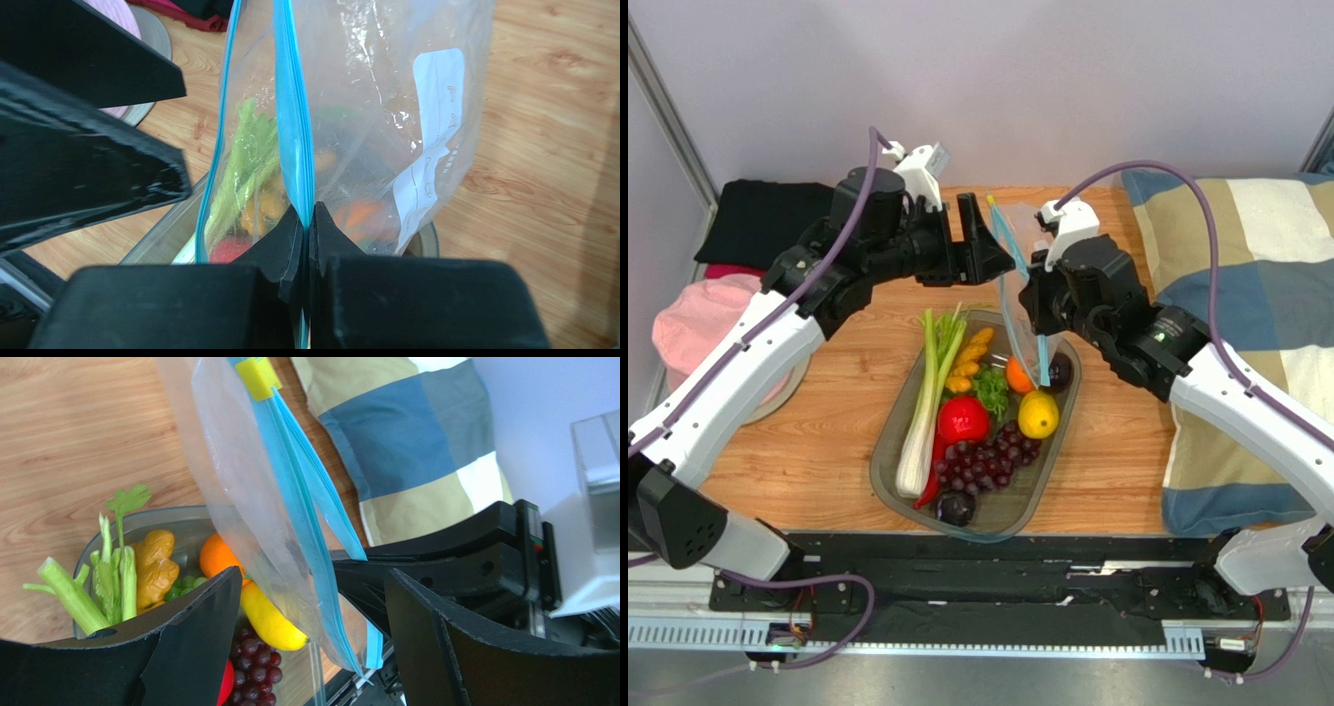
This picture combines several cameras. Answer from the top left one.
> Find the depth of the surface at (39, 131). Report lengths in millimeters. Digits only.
60
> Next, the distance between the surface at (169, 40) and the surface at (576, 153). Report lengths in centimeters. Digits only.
59.5
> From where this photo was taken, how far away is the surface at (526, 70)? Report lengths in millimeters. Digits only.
391
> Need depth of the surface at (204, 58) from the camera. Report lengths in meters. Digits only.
0.493
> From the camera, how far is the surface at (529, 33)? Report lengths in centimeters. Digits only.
40.0
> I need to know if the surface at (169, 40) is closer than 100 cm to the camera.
yes
